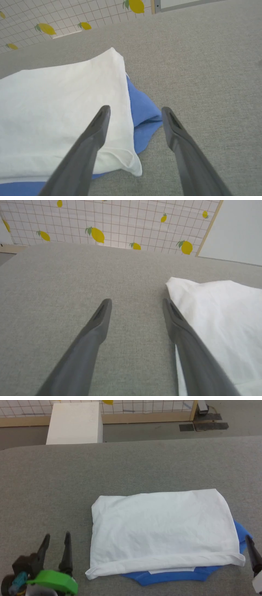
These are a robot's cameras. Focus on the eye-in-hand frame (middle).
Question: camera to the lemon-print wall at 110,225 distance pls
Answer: About 31.0 inches.

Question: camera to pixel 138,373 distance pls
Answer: About 6.0 inches.

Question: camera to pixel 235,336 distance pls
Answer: About 6.6 inches.

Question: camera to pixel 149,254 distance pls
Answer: About 14.7 inches.

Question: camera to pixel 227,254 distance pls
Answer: About 42.7 inches.

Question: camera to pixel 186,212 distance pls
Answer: About 28.8 inches.

